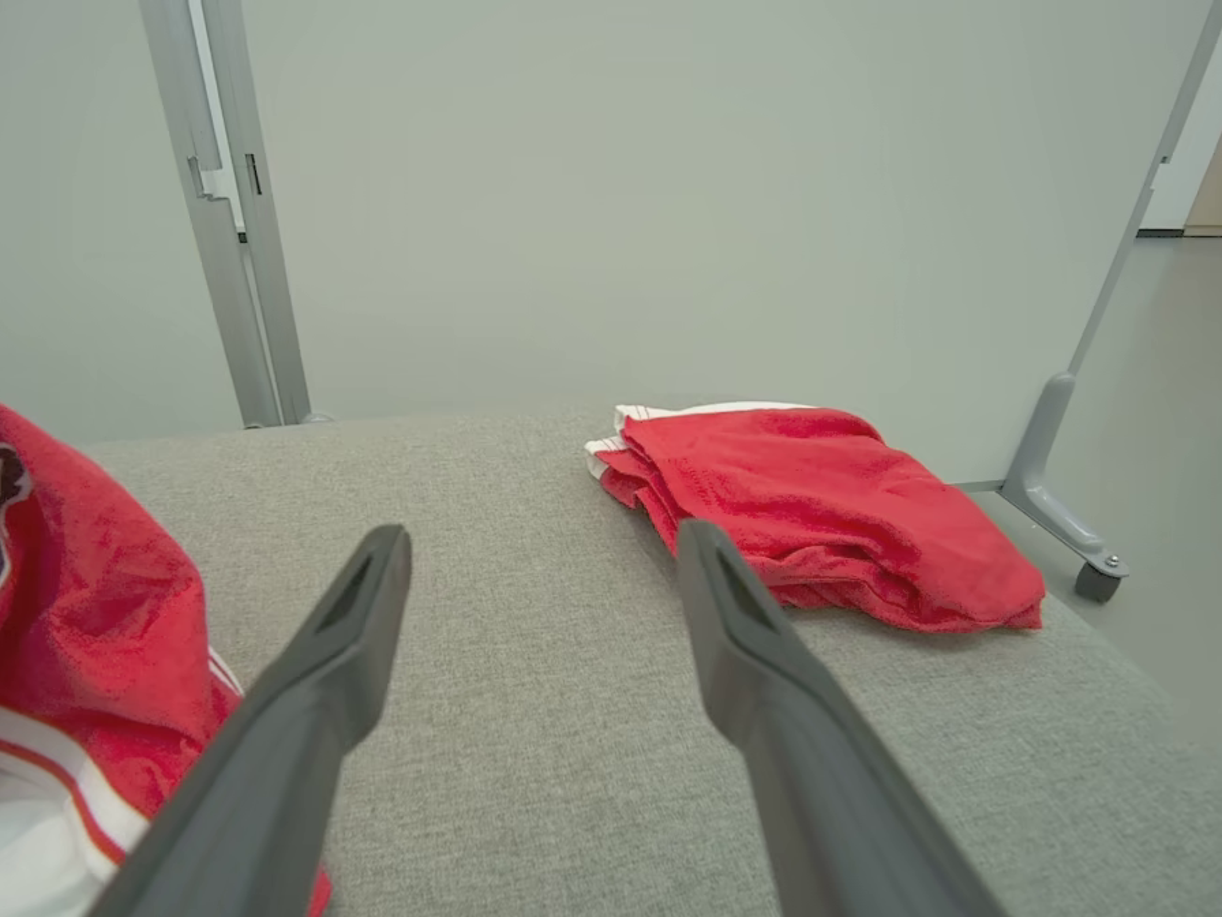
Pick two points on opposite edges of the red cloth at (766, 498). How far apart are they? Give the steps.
Real size ≈ 18.1 cm
Edge pixels: (606, 466), (1013, 548)
Size in the image = √((1013 - 606)² + (548 - 466)²) = 415 px
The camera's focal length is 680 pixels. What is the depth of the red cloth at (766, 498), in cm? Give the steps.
Distance from the camera = focal length × real size / size in the image = 680 × 18.1 / 415 = 29.7 cm
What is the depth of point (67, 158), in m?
0.580
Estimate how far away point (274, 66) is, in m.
0.575
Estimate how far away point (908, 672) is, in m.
0.262
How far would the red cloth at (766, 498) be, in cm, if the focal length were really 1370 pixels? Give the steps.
Distance from the camera = focal length × real size / size in the image = 1370 × 18.1 / 415 = 59.8 cm
